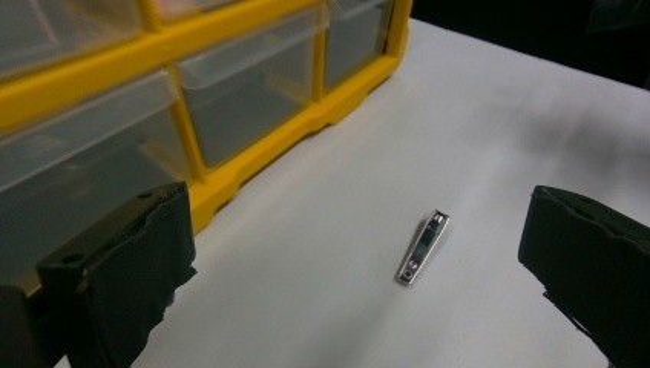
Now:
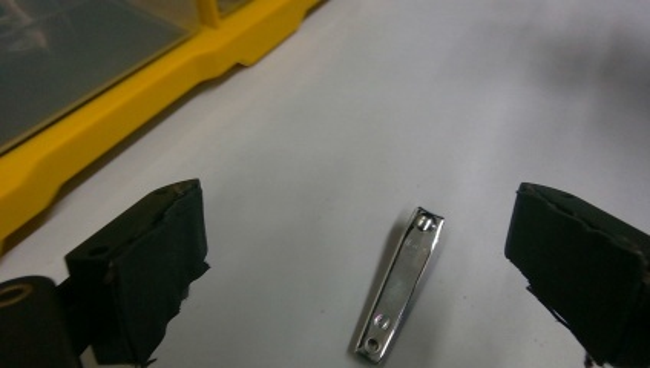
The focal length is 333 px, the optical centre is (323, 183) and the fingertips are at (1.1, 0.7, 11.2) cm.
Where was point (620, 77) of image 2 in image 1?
[583, 146]
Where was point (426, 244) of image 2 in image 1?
[439, 229]
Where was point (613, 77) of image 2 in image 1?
[578, 145]
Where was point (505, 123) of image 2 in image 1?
[496, 170]
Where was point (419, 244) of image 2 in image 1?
[435, 229]
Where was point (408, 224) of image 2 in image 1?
[429, 219]
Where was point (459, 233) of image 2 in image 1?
[459, 228]
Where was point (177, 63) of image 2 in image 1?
[298, 123]
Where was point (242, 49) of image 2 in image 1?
[331, 115]
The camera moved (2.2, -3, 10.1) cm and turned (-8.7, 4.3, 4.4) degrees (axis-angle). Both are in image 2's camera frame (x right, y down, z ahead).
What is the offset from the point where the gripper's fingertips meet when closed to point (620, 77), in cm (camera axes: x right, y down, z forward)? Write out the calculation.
In image 1: (583, 146)
Lens distortion: small
Corrected for the turn = (583, 146) rotated by (8.7, -4.3, -4.4) degrees = (547, 78)
Disparity in x = 547 − 620 = -73 px
Pixels from centre = 547 − 323 = 224 px
Depth = (focal length × move right − pixels from centre × move ahead) / disparity = (333 × 2.2 − 224 × 10.1) / (-73) = (732.6 − 2262.4) / (-73) = -1529.8 / (-73) = 21.0 cm
Right of the camera ≈ 18.9 cm
Down from the camera ≈ -6.8 cm
From the fingertips = (right, down, depth) − fingertips = (18.9, -6.8, 21.0) − (1.1, 0.7, 11.2) = (17.8, -7.5, 9.8) cm
If I closed now, would that point be between the fingertips? no
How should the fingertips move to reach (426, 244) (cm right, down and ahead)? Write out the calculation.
In image 1: (439, 229)
Lens distortion: small
Corrected for the turn = (439, 229) rotated by (8.7, -4.3, -4.4) degrees = (412, 170)
Disparity in y = 170 − 244 = -74 px
Pixels from centre = 170 − 183 = -13 px
Depth = (focal length × move down − pixels from centre × move ahead) / disparity = (333 × (-3) − (-13) × 10.1) / (-74) = (-999 − (-131.3)) / (-74) = -867.7 / (-74) = 11.7 cm
Right of the camera = (x − centre x) × depth / focal length = (426 − 323) × 11.7 / 333 = 3.6 cm
Down from the camera = (y − centre y) × depth / focal length = (244 − 183) × 11.7 / 333 = 2.1 cm
From the fingertips = (right, down, depth) − fingertips = (3.6, 2.1, 11.7) − (1.1, 0.7, 11.2) = (2.5, 1.4, 0.5) cm
If I closed now, would that point be between the fingertips? maybe
